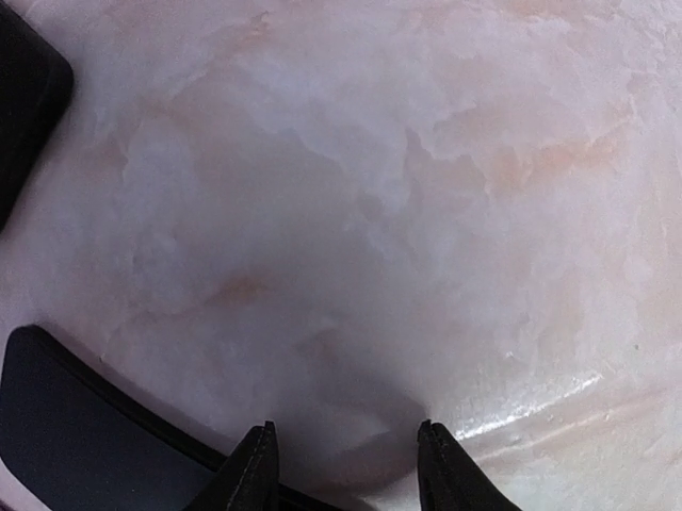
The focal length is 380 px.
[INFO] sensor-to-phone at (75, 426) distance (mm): 92
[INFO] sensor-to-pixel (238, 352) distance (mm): 97
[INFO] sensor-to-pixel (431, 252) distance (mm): 94
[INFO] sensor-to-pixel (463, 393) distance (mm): 95
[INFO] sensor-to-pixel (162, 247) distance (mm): 96
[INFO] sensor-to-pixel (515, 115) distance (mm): 92
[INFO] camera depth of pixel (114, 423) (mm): 94
